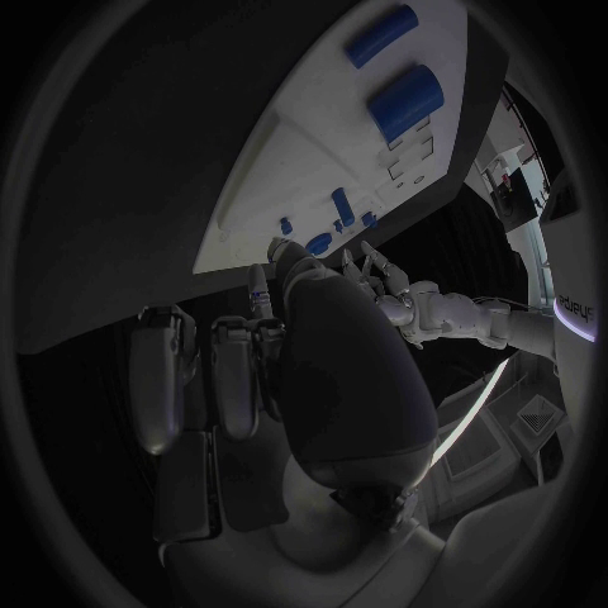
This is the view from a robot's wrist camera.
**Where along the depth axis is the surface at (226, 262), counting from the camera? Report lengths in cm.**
25 cm.

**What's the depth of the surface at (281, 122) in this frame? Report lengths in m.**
0.09 m.

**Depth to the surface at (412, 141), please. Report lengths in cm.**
13 cm.

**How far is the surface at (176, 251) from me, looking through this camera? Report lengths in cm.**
17 cm.

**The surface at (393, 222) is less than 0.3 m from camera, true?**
No.

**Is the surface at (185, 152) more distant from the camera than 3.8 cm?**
Yes.

